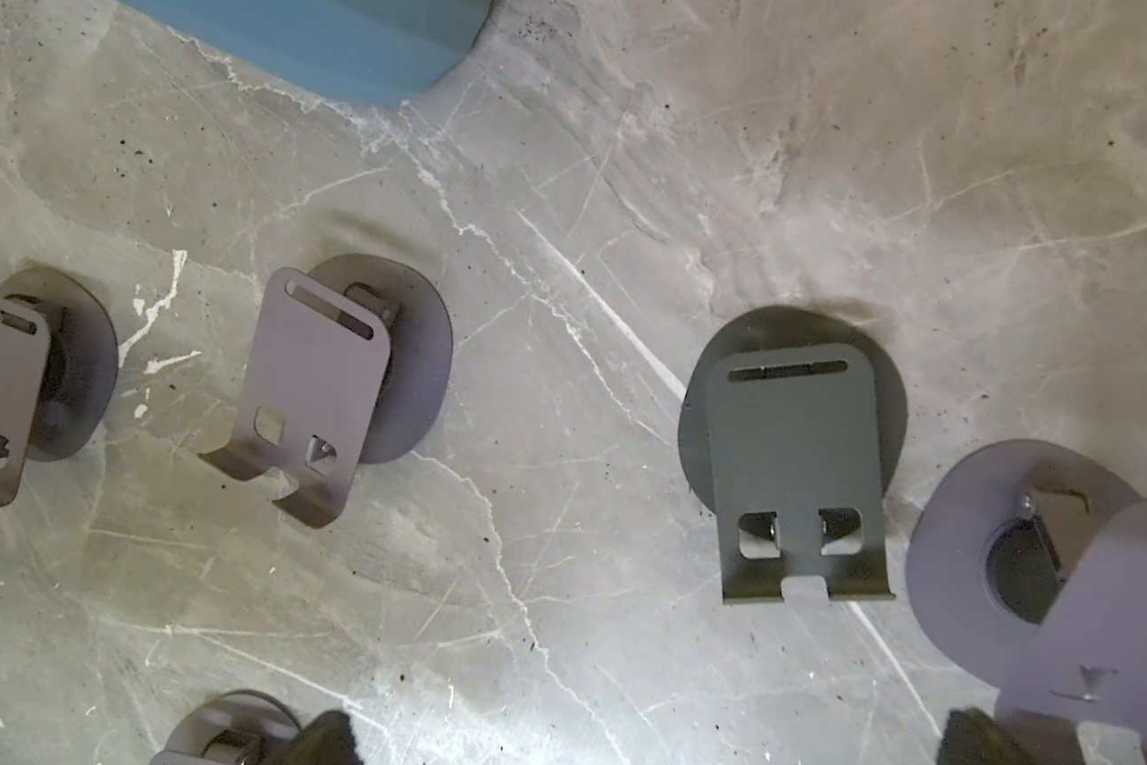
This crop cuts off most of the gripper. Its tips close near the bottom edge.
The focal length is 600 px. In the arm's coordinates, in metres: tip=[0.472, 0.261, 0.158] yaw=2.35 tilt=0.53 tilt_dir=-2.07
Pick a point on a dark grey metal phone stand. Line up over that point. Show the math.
Dark grey metal phone stand: pixel (794, 392)
Spot straight below the gripper: (703, 557)
Gap right in the image ≈ 0.034 m
Gap up in the image ≈ 0.060 m
Image right, in the arm's axes = (cos(yaw), sin(yaw)) = (cos(2.35), sin(2.35)) = (-0.703, 0.711)
Image up, in the arm's axes = (-sin(yaw), cos(yaw)) = (-0.711, -0.703)
Move = gap right × image right + gap up × image up = 0.034 × (-0.703, 0.711) + 0.060 × (-0.711, -0.703) = (-0.067, -0.018) m
New position = tip + move = (0.472, 0.261) + (-0.067, -0.018) = (0.405, 0.243) m
Length of the move = √((-0.067)² + (-0.018)²) = 0.069 m
Lined up before the move (within 0.02 m)? 0.069 ≥ 0.02, so no
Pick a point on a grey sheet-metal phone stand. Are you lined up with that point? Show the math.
Grey sheet-metal phone stand: pixel (26, 374)
Spot straight below the gripper: (703, 557)
Gap right in the image ≈ -0.297 m
Gap up in the image ≈ 0.069 m
Image right, in the arm's axes = (cos(yaw), sin(yaw)) = (cos(2.35), sin(2.35)) = (-0.703, 0.711)
Image up, in the arm's axes = (-sin(yaw), cos(yaw)) = (-0.711, -0.703)
Move = gap right × image right + gap up × image up = -0.297 × (-0.703, 0.711) + 0.069 × (-0.711, -0.703) = (0.160, -0.260) m
New position = tip + move = (0.472, 0.261) + (0.160, -0.260) = (0.632, 0.001) m
Length of the move = √(0.160² + (-0.260)²) = 0.305 m
Lined up (within 0.02 m)? 0.305 ≥ 0.02, so no
